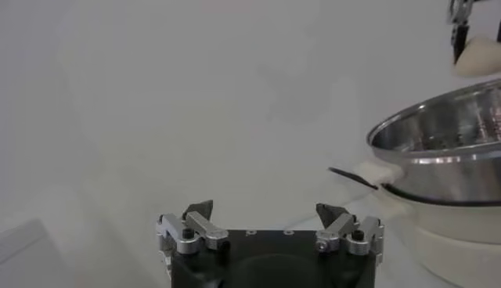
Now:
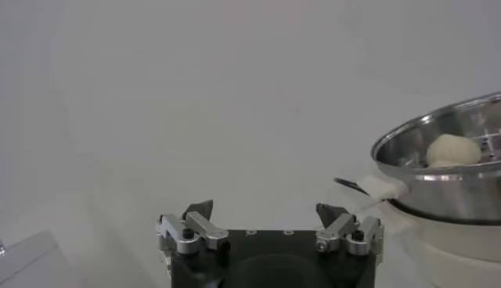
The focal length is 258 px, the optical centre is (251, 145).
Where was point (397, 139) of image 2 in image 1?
[393, 127]
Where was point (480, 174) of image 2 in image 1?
[474, 156]
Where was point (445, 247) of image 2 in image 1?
[439, 231]
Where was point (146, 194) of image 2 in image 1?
[141, 184]
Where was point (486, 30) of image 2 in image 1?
[481, 22]
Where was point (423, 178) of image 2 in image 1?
[419, 161]
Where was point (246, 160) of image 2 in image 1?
[242, 150]
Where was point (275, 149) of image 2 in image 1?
[271, 138]
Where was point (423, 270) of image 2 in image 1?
[417, 255]
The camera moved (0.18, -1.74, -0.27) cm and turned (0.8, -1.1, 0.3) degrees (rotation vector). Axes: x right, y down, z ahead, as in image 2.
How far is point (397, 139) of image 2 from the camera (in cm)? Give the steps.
In image 1: (393, 127)
Lens distortion: small
With the camera's turn undone = (393, 127) rotated by (-0.8, 1.1, -0.3) degrees = (399, 130)
Shift in y = 130 - 139 = -9 px, too small to triangulate
Estimated depth ≈ 49.2 cm
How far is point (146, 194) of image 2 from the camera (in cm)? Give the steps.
In image 1: (141, 184)
Lens distortion: small
With the camera's turn undone = (141, 184) rotated by (-0.8, 1.1, -0.3) degrees = (147, 188)
Shift in y = 188 - 194 = -6 px, too small to triangulate
Estimated depth ≈ 70.9 cm
